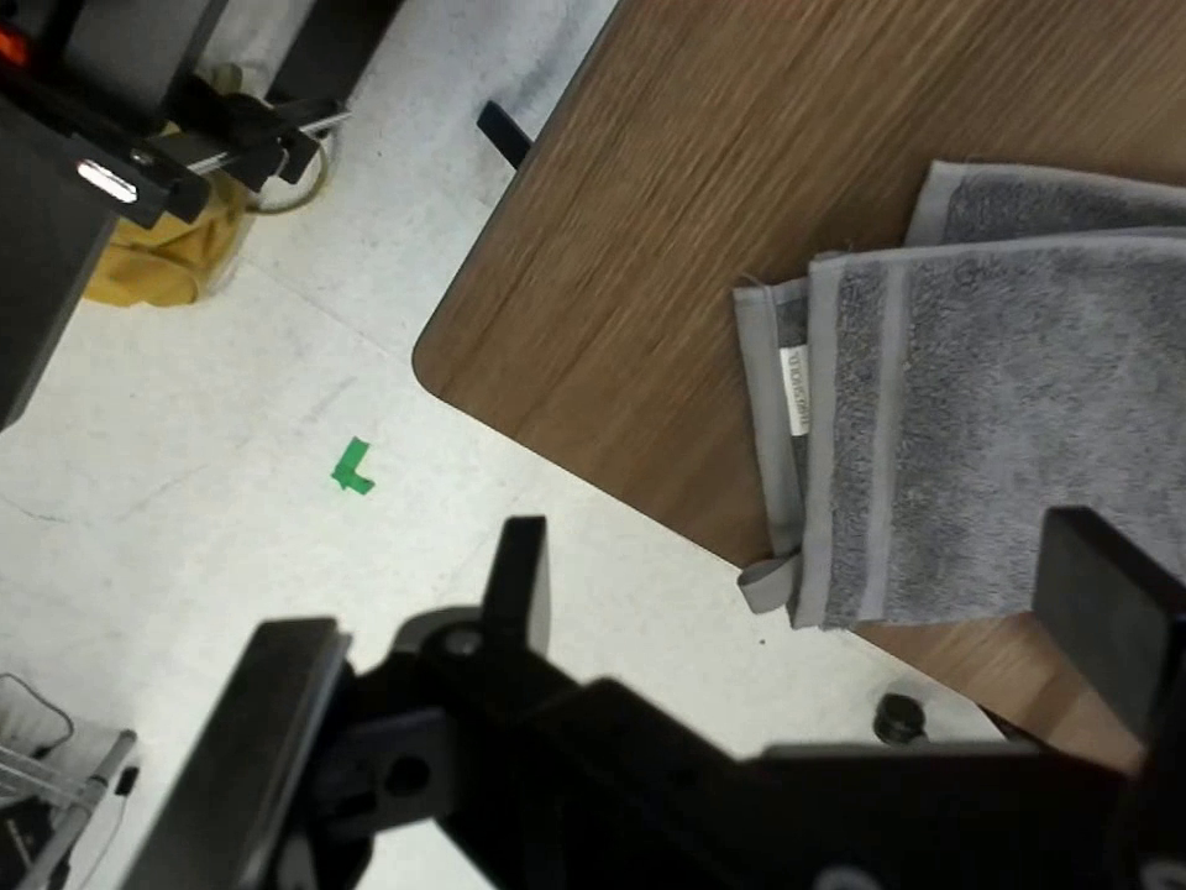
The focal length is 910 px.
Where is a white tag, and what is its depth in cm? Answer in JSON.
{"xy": [794, 354], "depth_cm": 37.0}
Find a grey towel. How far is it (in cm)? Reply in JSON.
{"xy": [1024, 362], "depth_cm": 36.5}
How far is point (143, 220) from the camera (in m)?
0.296
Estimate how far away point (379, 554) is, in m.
1.246
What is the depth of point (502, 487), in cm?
120.6
